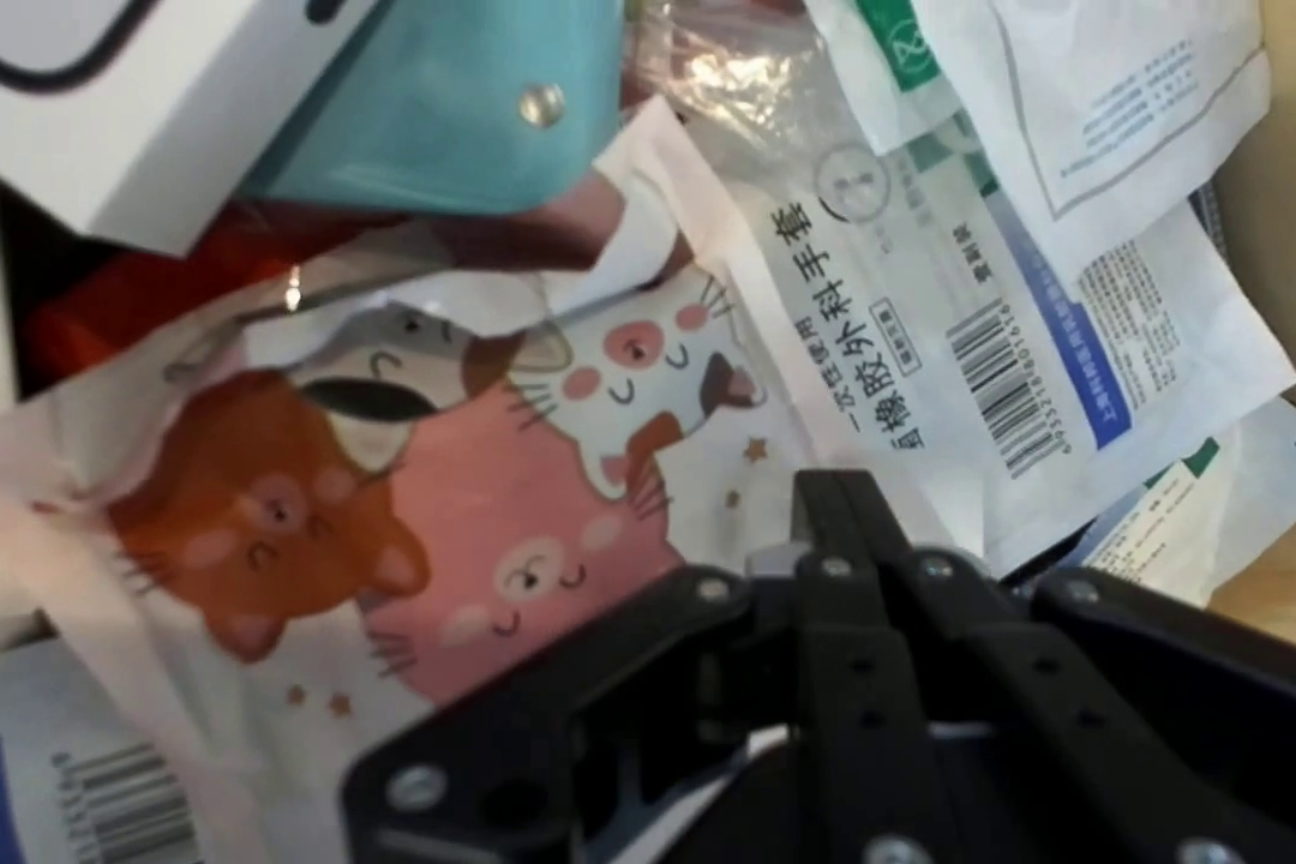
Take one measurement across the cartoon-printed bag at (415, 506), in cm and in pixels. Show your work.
Real size: about 13.5 cm
Opposite edges: (95, 675), (781, 314)
Size in the image = sqrt((781 - 95)^2 + (675 - 314)^2) = 775 px
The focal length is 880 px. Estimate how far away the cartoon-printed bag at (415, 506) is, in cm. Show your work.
Depth = focal length * real size / size in the image = 880 * 13.5 / 775 = 15.3 cm
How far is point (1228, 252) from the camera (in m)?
0.286
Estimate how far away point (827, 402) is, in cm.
17.7
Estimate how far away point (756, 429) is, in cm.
16.9
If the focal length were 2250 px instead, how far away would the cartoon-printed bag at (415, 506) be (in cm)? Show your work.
Depth = focal length * real size / size in the image = 2250 * 13.5 / 775 = 39.2 cm
